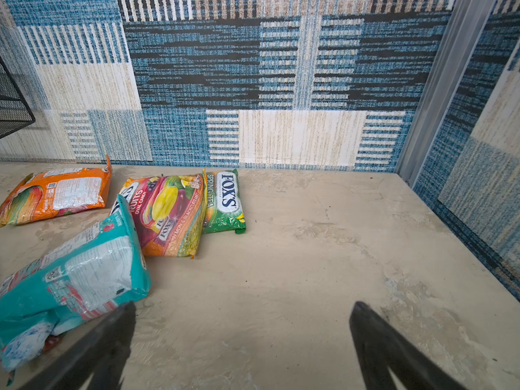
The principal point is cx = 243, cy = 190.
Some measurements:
- If the gripper's fingertips are the origin and the axes are the camera's (x forward, y left, z up), what are the green snack packet's coordinates in millimeters?
= (215, 23, 24)
